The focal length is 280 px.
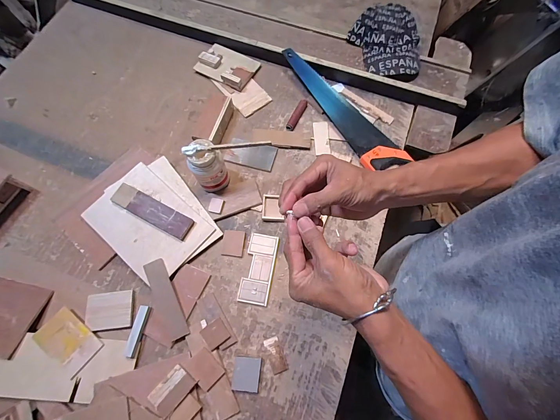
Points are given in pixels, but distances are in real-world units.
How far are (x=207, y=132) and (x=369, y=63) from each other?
1.701ft

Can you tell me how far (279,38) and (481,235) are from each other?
2.759 feet

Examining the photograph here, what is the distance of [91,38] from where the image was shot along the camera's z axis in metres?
0.941

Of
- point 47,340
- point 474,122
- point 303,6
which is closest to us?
point 47,340

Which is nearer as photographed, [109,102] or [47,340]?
[47,340]

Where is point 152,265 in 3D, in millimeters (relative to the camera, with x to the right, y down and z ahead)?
(-288, 125, 623)

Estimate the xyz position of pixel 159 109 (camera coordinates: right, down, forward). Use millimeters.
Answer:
(-358, -301, 822)

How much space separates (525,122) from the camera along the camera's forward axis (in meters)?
0.323

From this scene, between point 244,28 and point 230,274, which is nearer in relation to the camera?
point 230,274

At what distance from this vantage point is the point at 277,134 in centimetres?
76.2

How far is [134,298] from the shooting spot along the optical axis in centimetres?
61.6

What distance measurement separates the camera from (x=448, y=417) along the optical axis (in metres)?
0.246

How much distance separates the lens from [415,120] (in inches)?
30.42

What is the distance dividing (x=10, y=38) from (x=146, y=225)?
1443 millimetres

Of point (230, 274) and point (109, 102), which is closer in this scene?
point (230, 274)

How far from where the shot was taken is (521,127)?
1.103 feet

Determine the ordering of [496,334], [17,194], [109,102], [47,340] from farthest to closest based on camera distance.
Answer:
[109,102] > [17,194] > [47,340] > [496,334]

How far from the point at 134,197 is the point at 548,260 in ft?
2.337

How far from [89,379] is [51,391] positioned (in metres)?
0.071

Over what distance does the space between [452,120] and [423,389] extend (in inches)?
29.15

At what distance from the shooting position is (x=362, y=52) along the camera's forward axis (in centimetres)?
83.2

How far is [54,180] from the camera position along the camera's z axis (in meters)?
0.740

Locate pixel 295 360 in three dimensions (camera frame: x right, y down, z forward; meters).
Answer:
(0.032, 0.311, 0.569)
